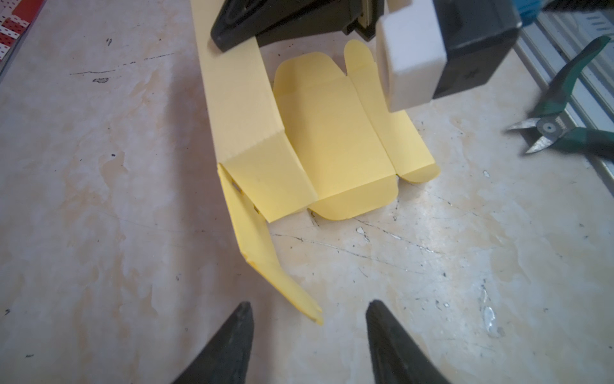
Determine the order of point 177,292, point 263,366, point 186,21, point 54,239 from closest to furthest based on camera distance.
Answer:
point 263,366 < point 177,292 < point 54,239 < point 186,21

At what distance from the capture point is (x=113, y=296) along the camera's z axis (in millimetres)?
194

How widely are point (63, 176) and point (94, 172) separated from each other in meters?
0.035

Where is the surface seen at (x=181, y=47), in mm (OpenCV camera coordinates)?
(-189, -192, 313)

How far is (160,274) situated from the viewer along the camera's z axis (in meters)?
0.199

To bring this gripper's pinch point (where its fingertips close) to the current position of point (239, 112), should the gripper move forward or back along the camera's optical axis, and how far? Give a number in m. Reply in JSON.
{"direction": "forward", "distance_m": 0.023}

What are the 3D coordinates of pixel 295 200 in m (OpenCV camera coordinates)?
(-0.010, 0.006, 0.134)

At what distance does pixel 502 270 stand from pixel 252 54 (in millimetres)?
251

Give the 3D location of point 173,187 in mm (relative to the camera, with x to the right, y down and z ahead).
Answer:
(-147, -3, 231)

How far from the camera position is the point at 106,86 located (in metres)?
0.291

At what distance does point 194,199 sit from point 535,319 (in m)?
0.318

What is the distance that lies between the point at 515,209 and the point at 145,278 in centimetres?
35.2

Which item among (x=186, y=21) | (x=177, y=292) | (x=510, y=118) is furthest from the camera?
(x=186, y=21)

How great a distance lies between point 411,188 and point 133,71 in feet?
1.271

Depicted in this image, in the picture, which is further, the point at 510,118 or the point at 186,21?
the point at 186,21

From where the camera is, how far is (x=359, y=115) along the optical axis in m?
0.241

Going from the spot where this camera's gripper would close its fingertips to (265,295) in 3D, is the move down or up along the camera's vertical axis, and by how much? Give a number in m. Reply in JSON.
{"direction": "down", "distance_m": 0.035}

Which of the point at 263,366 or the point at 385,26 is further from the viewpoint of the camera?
the point at 263,366

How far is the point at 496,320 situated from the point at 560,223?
0.360 feet

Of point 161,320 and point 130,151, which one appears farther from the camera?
point 130,151

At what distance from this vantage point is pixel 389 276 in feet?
0.624

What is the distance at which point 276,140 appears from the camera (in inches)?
4.25

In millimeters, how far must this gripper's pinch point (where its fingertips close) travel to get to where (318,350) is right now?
105

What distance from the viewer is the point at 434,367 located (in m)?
0.061

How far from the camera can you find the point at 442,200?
213 millimetres

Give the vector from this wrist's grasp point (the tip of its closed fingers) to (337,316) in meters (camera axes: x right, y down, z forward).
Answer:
(0.023, 0.048, 0.086)

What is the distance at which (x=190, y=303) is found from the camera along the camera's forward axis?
18.9 centimetres
